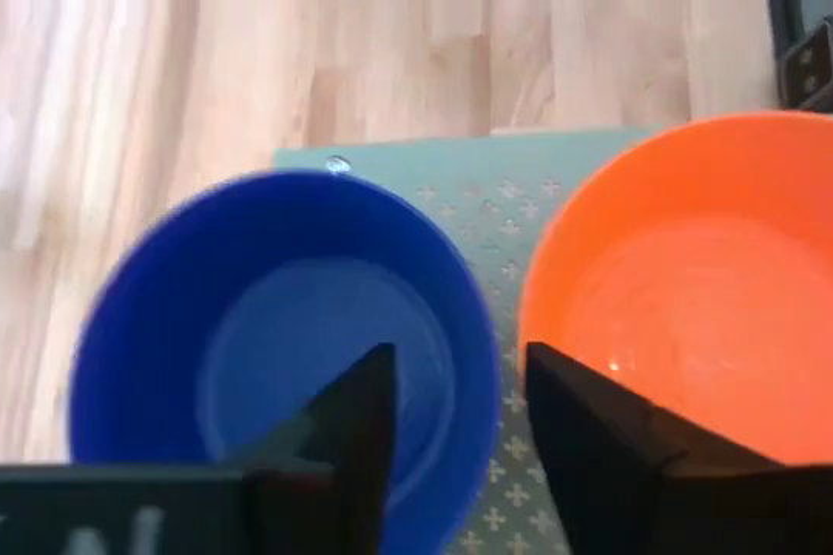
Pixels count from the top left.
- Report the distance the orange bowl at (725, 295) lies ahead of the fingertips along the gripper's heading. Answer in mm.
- 42 mm.
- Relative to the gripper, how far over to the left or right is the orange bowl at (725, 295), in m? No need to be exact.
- Right 0.08 m.
